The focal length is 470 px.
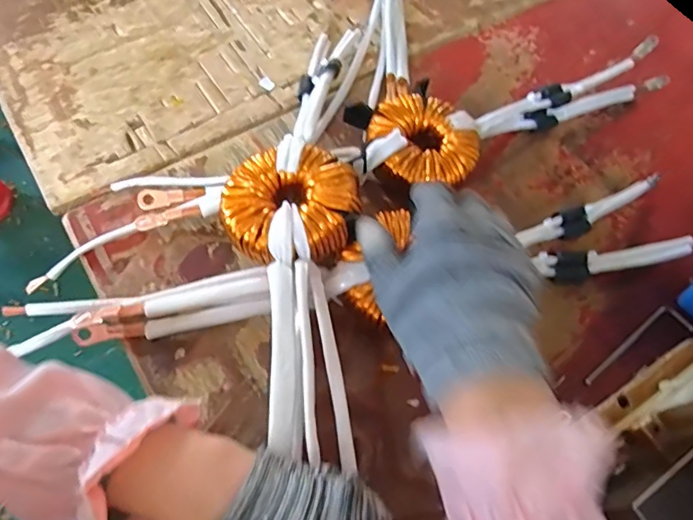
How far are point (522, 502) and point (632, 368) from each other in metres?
0.29

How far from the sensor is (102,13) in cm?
57.4

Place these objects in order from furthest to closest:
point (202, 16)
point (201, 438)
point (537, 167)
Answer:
point (202, 16) → point (537, 167) → point (201, 438)

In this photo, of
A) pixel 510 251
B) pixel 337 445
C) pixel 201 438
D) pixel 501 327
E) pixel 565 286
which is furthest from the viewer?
pixel 565 286

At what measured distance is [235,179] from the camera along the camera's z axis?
397 millimetres

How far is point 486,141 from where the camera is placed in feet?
1.68

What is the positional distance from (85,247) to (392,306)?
309mm

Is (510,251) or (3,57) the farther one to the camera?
(3,57)

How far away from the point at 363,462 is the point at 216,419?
115 millimetres

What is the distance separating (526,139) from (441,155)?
131 millimetres

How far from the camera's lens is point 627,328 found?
42.2 centimetres

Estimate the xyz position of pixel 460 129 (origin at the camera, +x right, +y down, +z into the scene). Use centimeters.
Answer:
(11.1, -12.7, 45.7)

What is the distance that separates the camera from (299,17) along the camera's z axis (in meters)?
0.59

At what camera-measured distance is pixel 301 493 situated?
0.25 meters

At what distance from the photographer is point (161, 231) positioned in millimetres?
432

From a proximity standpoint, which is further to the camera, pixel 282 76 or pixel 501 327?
pixel 282 76

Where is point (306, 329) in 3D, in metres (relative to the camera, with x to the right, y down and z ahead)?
(-0.028, 0.050, 0.336)

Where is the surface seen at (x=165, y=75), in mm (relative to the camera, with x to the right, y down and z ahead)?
(-202, -207, 527)

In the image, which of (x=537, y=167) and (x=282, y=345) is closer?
(x=282, y=345)

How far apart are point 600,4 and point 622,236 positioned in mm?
378

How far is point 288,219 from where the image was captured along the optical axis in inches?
14.21

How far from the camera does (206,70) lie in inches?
21.05

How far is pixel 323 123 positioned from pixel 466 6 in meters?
0.29
